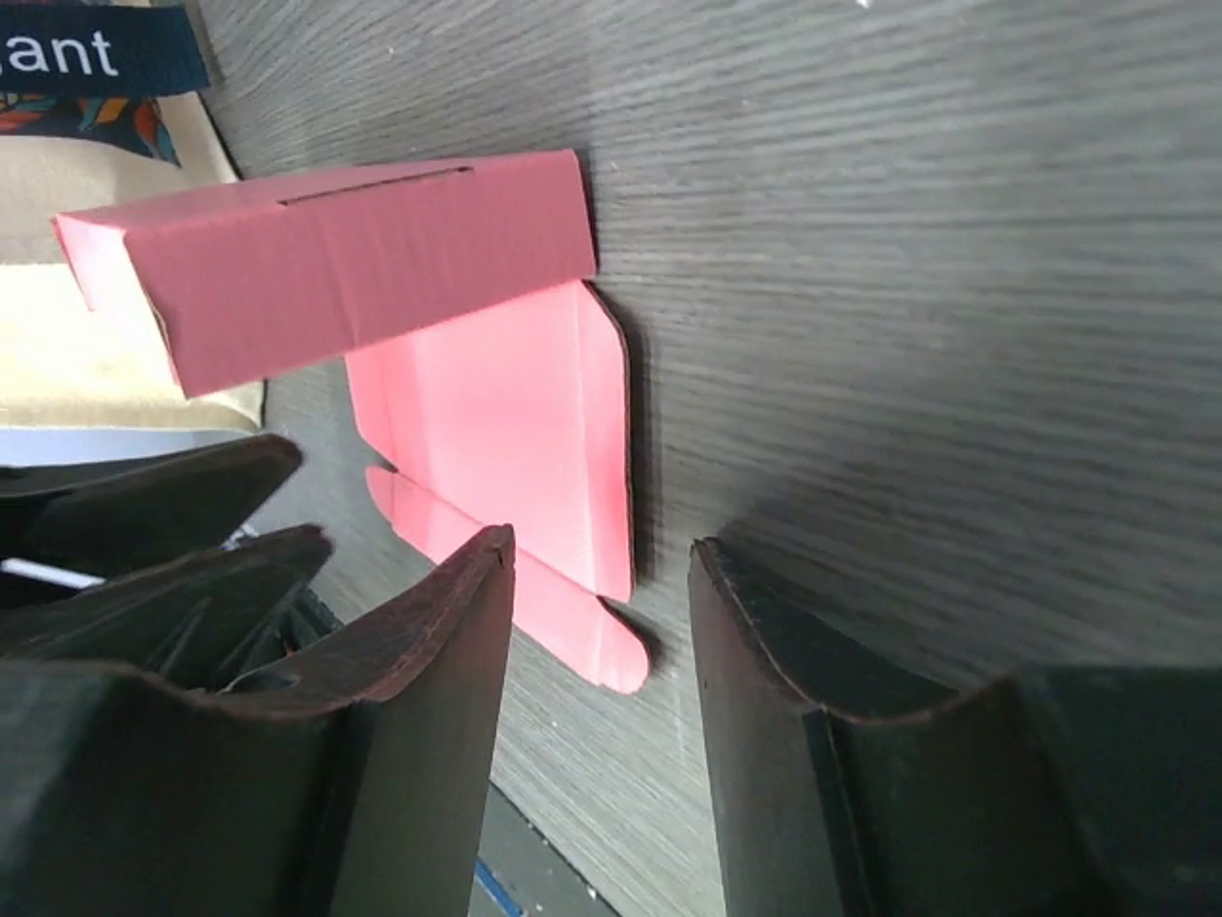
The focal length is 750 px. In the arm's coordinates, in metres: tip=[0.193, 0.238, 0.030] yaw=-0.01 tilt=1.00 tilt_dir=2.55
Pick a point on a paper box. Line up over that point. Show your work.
Paper box: at (256, 277)
Where the gripper would land: (667, 522)
Error right in the picture ~ -0.022 m
Error up in the picture ~ 0.055 m
Picture right, in the arm's axes = (cos(yaw), sin(yaw)) = (cos(-0.01), sin(-0.01)) = (1.000, -0.010)
Picture up, in the arm's axes = (-sin(yaw), cos(yaw)) = (0.010, 1.000)
Move = error right * picture right + error up * picture up = -0.022 * (1.000, -0.010) + 0.055 * (0.010, 1.000) = (-0.021, 0.055) m
New position = tip + move = (0.193, 0.238) + (-0.021, 0.055) = (0.172, 0.293) m
Length of the move = sqrt((-0.021)**2 + 0.055**2) = 0.059 m
Lined up before moving (within 0.02 m)? 0.059 >= 0.02, so no
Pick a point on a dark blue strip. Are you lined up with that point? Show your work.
Dark blue strip: at (107, 52)
Where the gripper would land: (667, 522)
Error right in the picture ~ -0.286 m
Error up in the picture ~ 0.109 m
Picture right, in the arm's axes = (cos(yaw), sin(yaw)) = (cos(-0.01), sin(-0.01)) = (1.000, -0.010)
Picture up, in the arm's axes = (-sin(yaw), cos(yaw)) = (0.010, 1.000)
Move = error right * picture right + error up * picture up = -0.286 * (1.000, -0.010) + 0.109 * (0.010, 1.000) = (-0.285, 0.112) m
New position = tip + move = (0.193, 0.238) + (-0.285, 0.112) = (-0.092, 0.350) m
Length of the move = sqrt((-0.285)**2 + 0.112**2) = 0.306 m
Lined up (within 0.02 m)? 0.306 >= 0.02, so no
